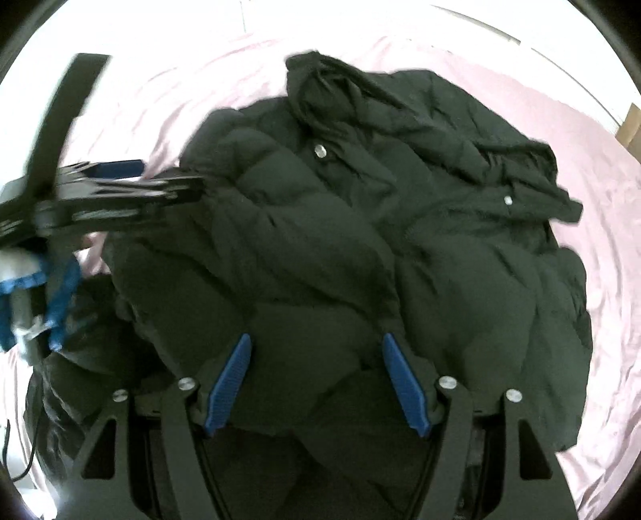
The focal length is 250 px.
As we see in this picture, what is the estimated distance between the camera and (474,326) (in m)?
0.131

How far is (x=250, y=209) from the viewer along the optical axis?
16.0 centimetres

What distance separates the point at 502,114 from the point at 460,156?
0.374 meters

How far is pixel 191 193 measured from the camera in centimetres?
13.2

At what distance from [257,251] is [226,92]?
46.9cm

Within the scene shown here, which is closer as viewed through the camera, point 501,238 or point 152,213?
point 152,213

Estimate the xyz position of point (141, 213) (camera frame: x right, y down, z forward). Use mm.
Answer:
(-92, -30, 103)

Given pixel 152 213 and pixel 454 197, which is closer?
pixel 152 213

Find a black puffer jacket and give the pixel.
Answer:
(360,248)

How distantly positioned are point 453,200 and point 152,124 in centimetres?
53.4

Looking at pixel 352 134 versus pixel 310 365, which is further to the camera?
pixel 352 134

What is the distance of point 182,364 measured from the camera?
116 mm

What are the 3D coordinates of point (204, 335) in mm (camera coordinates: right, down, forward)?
(-64, 36, 125)

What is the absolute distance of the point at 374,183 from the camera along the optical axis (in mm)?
222

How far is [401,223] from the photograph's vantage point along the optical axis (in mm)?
211

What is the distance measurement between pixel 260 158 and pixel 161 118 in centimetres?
38.1

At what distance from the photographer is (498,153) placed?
0.823ft

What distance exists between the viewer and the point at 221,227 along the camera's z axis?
0.155 meters
